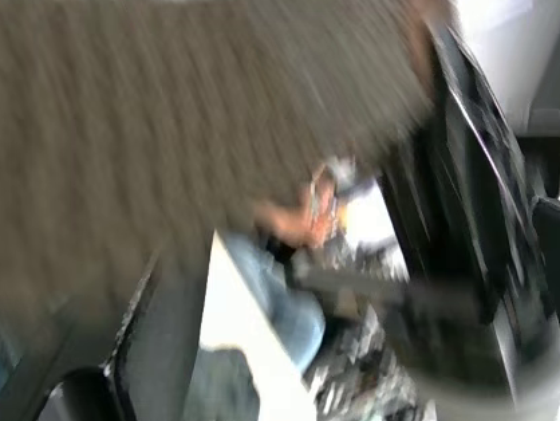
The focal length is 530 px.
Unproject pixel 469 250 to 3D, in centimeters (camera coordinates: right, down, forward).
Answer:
(4.3, 0.9, 11.8)

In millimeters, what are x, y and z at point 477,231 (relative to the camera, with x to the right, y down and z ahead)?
(44, 5, 115)

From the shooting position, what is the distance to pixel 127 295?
0.070 m

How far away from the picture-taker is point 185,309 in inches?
3.19

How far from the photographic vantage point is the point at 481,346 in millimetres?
132

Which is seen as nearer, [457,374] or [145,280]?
[145,280]

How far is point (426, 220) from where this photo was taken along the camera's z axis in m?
0.120

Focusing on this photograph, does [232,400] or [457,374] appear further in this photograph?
[232,400]

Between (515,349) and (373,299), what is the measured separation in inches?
1.55

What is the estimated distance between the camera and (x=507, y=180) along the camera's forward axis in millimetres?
109

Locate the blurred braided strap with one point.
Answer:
(174, 117)

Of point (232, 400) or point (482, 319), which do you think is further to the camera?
point (232, 400)

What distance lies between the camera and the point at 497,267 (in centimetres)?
11.8

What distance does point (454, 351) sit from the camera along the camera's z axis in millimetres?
138

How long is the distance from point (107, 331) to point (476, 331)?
9.4cm

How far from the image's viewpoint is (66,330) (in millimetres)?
69
